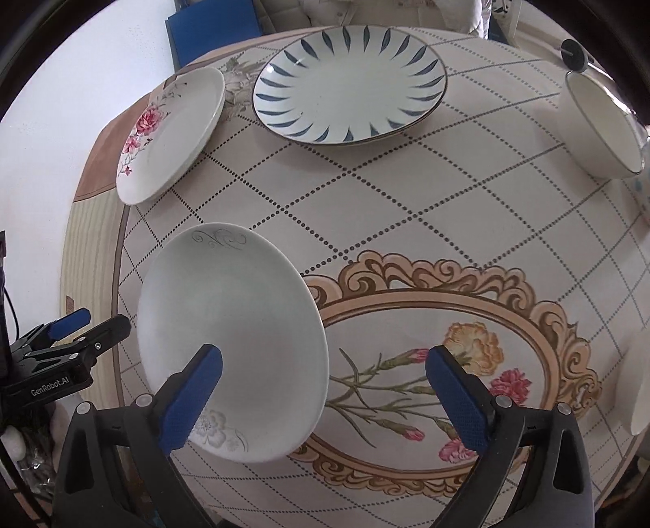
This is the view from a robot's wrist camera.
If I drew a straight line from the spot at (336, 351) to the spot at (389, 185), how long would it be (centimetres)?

13 cm

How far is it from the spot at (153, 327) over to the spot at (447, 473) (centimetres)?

32 cm

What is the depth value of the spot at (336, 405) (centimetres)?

18 cm

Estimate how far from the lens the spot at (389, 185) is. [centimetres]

18 cm

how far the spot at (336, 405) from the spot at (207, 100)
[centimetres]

39 cm

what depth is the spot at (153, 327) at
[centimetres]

22 cm

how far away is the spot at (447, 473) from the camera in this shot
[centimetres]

15 cm

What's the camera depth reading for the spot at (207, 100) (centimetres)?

25 cm

